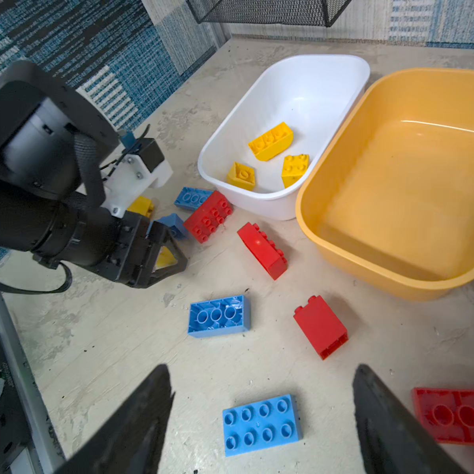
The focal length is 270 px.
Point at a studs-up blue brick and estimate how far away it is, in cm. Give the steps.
Location: (260, 425)
Edges: (223, 433), (298, 416)
Span in pixels = sqrt((298 - 223)^2 + (433 - 416)^2) = 77 px
Real span ≈ 6.7 cm
Distance from the camera = focal length * real span / span in pixels = 270 * 6.7 / 77 = 23.5 cm
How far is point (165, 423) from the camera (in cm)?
9.0
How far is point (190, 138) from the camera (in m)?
0.508
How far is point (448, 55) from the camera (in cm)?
40.3
